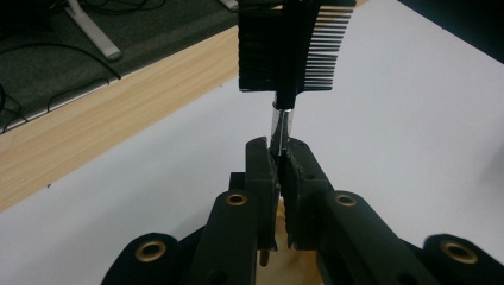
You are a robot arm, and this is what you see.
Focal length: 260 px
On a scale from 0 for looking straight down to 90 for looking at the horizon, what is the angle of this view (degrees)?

31

